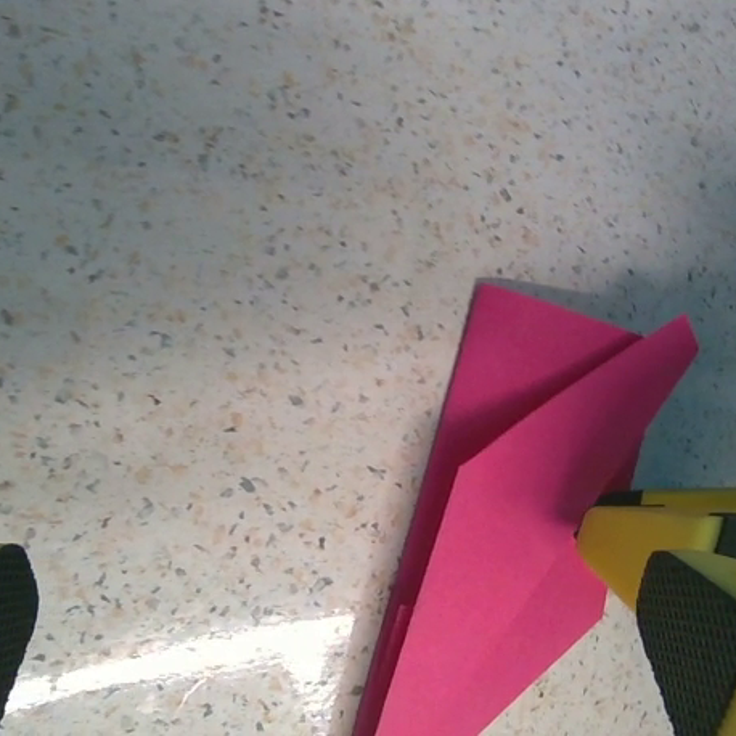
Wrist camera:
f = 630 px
The along-axis distance from the fingertips to the creased magenta-pink paper sheet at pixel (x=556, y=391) works out to 11.0 cm.
The creased magenta-pink paper sheet lies to the gripper's right.
